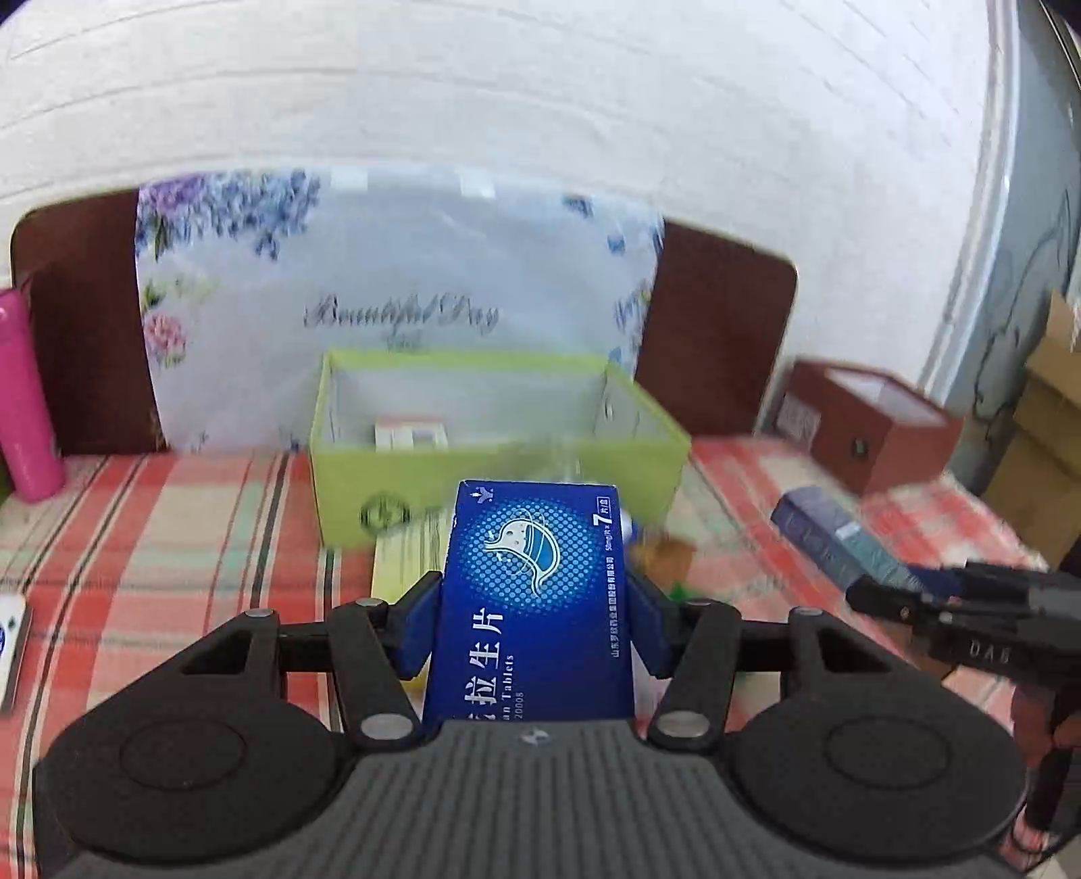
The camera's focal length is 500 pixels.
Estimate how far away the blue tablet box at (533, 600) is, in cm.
13.2
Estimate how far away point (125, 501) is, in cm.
32.4
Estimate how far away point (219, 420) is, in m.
0.41
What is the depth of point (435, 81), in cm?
32.9
